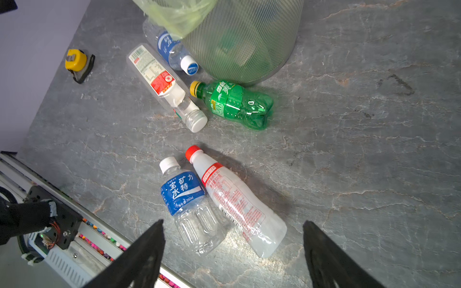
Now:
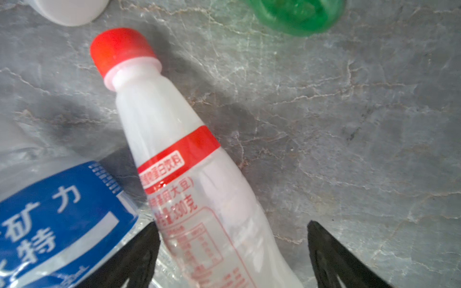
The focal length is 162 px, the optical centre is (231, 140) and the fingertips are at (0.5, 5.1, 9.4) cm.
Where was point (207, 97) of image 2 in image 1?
[233, 151]
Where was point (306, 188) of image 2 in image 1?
[275, 188]
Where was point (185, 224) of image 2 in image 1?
[218, 192]
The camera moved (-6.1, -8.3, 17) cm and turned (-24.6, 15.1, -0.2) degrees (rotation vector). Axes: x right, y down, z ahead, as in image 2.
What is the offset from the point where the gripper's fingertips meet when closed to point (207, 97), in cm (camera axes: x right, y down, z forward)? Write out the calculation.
Same point in image 1: (233, 151)
Lens distortion: small
With the camera's turn undone = (233, 151) rotated by (24.6, -15.1, 0.2) degrees = (187, 77)
Shift in x = 187 - 207 = -20 px
Pixels from centre = 187 - 231 = -44 px
Depth = (focal length * move right - pixels from centre * move ahead) / shift = (162 * (-6.1) - (-44) * 17) / (-20) = (-988.2 - (-748)) / (-20) = -240.2 / (-20) = 12.0 cm
Right of the camera ≈ -1.8 cm
Down from the camera ≈ -2.9 cm
Offset = (right, down, depth) - fingertips = (-1.8, -2.9, 12.0) - (0.5, 5.1, 9.4) = (-2.3, -8.0, 2.6) cm
If I closed now, would that point be between the fingertips? no
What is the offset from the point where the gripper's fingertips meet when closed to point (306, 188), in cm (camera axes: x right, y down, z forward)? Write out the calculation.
Same point in image 1: (275, 188)
Lens distortion: small
With the camera's turn undone = (275, 188) rotated by (24.6, -15.1, 0.2) degrees = (230, 116)
Shift in x = 230 - 306 = -76 px
Pixels from centre = 230 - 231 = -1 px
Depth = (focal length * move right - pixels from centre * move ahead) / shift = (162 * (-6.1) - (-1) * 17) / (-76) = (-988.2 - (-17)) / (-76) = -971.2 / (-76) = 12.8 cm
Right of the camera ≈ 5.9 cm
Down from the camera ≈ 3.5 cm
Offset = (right, down, depth) - fingertips = (5.9, 3.5, 12.8) - (0.5, 5.1, 9.4) = (5.4, -1.6, 3.4) cm
If I closed now, would that point be between the fingertips? no
